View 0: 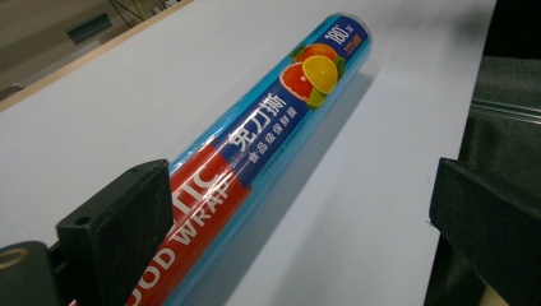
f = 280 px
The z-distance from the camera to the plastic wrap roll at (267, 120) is 0.18 m.
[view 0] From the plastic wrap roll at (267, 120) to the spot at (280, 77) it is 0.04 m.
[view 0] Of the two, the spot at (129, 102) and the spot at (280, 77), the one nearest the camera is the spot at (280, 77).
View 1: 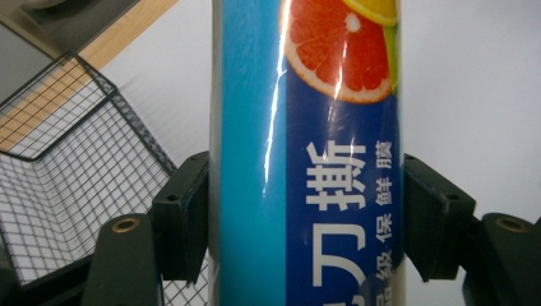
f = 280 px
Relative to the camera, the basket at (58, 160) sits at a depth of 0.36 m.
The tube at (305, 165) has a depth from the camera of 0.06 m.
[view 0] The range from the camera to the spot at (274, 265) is 0.16 m.
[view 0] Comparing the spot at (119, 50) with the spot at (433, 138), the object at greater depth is the spot at (119, 50).
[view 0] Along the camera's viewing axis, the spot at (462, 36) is 0.29 m out.
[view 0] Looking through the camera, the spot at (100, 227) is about 0.06 m away.
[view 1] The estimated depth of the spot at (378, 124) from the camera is 0.07 m.
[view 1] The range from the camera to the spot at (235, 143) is 0.07 m.
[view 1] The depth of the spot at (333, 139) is 0.07 m.
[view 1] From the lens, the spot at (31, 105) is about 0.40 m away.
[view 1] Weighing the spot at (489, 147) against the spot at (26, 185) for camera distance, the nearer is the spot at (489, 147).
